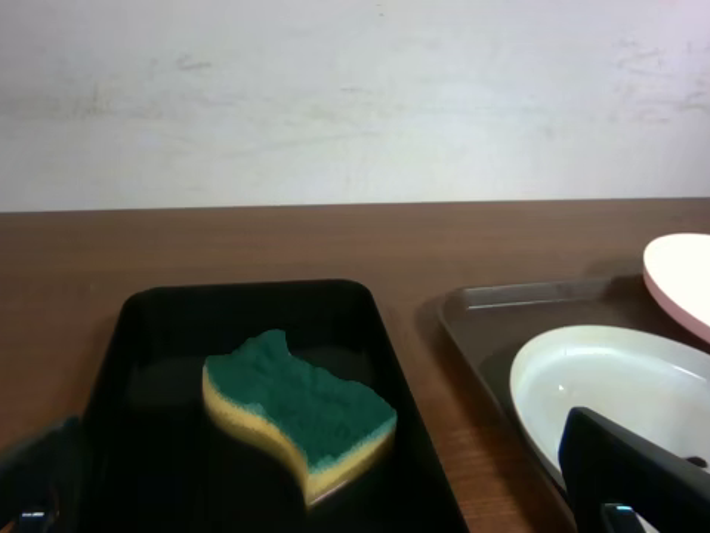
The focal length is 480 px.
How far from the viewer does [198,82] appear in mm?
536

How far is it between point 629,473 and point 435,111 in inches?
22.92

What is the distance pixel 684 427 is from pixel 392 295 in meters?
0.237

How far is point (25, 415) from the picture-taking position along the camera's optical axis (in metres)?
0.301

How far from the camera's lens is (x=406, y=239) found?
0.561 m

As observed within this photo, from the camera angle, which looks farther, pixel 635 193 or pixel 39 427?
pixel 635 193

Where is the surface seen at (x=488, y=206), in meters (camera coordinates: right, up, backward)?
(0.180, 0.081, -0.662)

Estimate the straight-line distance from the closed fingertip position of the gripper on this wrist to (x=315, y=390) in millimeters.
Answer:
207

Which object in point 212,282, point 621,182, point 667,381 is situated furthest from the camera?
point 621,182

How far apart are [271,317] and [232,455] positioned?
0.389 feet

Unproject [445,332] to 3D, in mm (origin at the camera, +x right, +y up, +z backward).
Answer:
(76, -56, -411)

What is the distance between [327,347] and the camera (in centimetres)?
37.8

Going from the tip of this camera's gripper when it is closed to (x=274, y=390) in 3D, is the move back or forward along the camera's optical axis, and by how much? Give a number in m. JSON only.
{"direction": "forward", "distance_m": 0.198}

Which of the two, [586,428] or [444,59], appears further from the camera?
[444,59]

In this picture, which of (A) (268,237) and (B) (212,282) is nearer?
(B) (212,282)

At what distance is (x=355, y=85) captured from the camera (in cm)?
57.2

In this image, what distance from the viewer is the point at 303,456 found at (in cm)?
25.7

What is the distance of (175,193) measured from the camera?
59.1cm

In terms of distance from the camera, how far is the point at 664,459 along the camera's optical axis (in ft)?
0.237

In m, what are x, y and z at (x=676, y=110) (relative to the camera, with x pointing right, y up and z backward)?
(0.435, 0.212, -0.670)

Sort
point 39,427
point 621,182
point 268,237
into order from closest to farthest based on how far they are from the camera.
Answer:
point 39,427 < point 268,237 < point 621,182

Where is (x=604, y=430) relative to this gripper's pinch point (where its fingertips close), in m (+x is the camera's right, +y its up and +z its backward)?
(0.047, 0.007, 0.014)

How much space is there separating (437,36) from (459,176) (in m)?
0.179

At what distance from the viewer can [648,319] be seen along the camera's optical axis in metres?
0.447

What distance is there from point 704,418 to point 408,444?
0.219m

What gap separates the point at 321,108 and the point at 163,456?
43.1 cm

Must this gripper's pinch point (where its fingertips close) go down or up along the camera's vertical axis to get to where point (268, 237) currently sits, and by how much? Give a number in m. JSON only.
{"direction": "up", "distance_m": 0.067}
